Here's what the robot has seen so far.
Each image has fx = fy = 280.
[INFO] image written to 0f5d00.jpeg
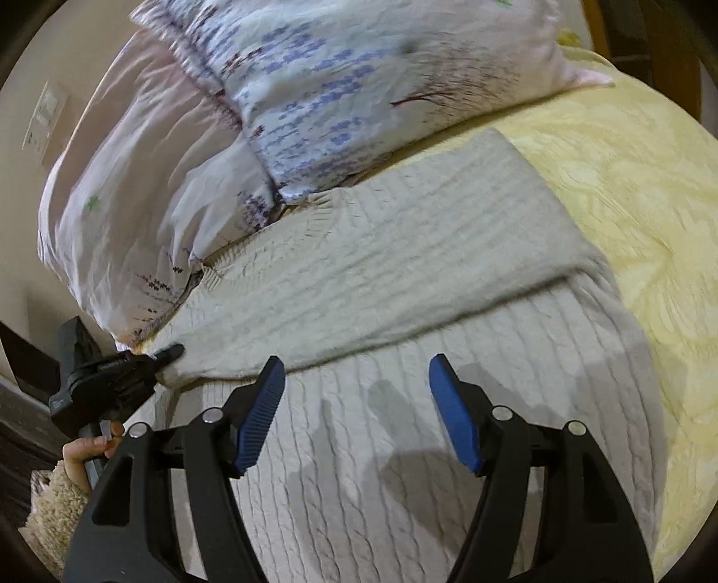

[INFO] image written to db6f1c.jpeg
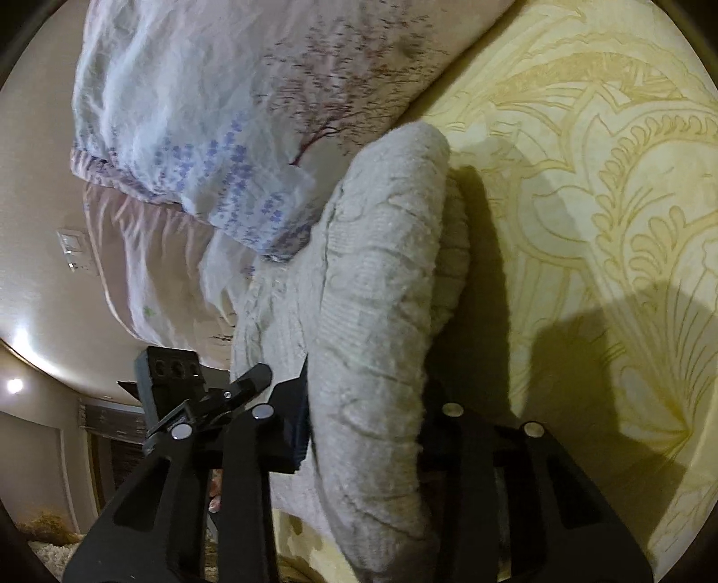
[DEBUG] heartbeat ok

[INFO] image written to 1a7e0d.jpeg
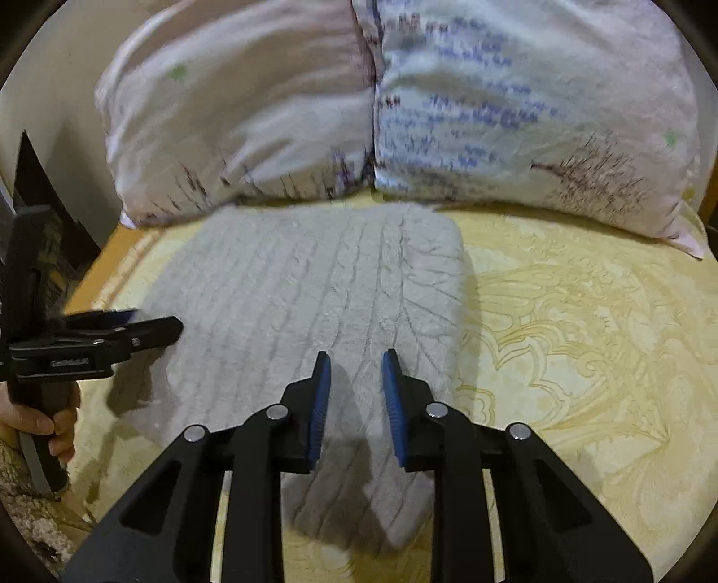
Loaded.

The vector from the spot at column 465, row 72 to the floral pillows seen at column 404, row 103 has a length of 6.5 cm.
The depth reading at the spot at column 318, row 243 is 18.6 cm.
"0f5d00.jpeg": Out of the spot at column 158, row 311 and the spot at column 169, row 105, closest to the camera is the spot at column 169, row 105.
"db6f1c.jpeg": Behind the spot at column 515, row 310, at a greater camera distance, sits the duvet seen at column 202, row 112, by 4.1 cm.
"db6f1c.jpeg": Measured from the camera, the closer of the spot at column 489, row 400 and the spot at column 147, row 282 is the spot at column 489, row 400.
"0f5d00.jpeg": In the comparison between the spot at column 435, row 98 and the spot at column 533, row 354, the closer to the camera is the spot at column 533, row 354.
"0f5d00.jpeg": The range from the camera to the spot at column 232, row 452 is 6.3 cm.
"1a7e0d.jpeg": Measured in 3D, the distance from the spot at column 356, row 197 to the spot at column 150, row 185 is 32.8 cm.
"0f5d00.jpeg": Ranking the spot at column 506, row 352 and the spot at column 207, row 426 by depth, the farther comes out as the spot at column 506, row 352.
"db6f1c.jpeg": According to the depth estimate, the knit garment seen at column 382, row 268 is 8.0 cm from the camera.
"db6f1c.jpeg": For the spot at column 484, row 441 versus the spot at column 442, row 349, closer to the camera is the spot at column 484, row 441.
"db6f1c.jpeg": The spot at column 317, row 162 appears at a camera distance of 18.2 cm.
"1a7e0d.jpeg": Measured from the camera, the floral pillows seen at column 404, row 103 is 20.6 cm away.
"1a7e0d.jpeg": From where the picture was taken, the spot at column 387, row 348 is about 12.8 cm away.
